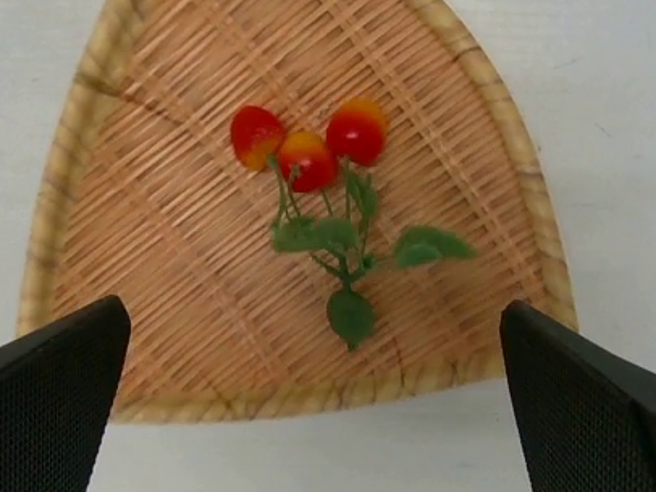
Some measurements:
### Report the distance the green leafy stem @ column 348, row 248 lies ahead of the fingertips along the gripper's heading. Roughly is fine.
approximately 10 cm

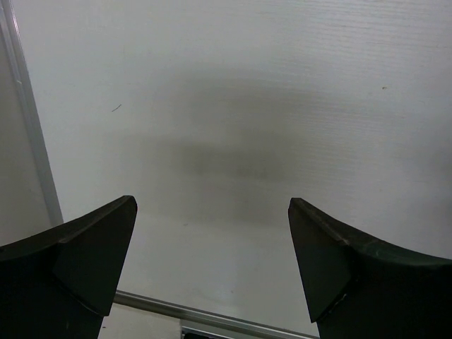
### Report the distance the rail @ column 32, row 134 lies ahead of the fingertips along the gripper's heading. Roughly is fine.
approximately 13 cm

